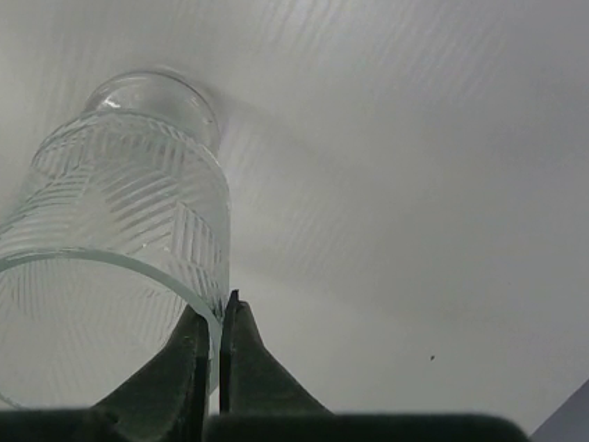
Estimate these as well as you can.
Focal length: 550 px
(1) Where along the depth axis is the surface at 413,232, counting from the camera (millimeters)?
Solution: Approx. 267 millimeters
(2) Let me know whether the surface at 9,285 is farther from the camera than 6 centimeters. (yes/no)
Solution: Yes
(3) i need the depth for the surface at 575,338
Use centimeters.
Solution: Approx. 32.1 centimeters
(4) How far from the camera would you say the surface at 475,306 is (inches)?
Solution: Approx. 11.7 inches
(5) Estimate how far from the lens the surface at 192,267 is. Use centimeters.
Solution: Approx. 12.8 centimeters
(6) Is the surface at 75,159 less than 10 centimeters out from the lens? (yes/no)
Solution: No
